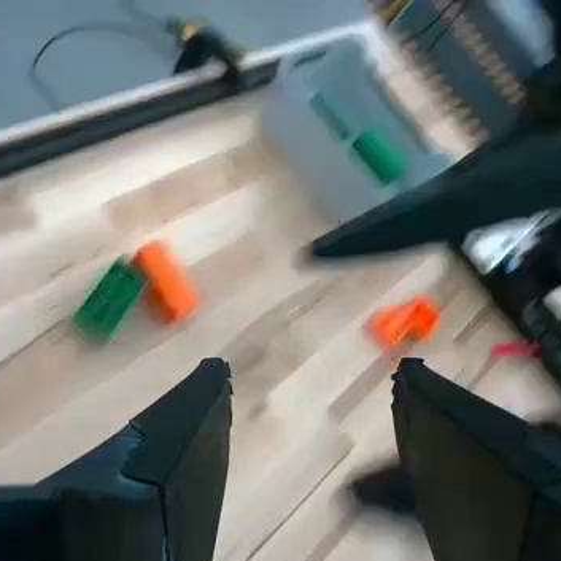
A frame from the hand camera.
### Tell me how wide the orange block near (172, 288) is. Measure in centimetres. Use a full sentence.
The orange block near (172, 288) has a width of 3 centimetres.

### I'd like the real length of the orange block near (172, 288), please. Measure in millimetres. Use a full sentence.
Lengthwise, the orange block near (172, 288) comes in at around 65 millimetres.

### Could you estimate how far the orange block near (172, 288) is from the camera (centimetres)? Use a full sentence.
The orange block near (172, 288) lies at roughly 41 centimetres from the camera.

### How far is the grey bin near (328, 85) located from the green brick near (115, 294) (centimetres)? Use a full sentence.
As the crow flies, the grey bin near (328, 85) to the green brick near (115, 294) is 39 centimetres.

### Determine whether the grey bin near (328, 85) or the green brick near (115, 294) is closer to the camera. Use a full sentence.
Comparing the grey bin near (328, 85) and the green brick near (115, 294), the smaller distance from the camera belongs to the green brick.

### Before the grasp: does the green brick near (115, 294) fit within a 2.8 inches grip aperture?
yep

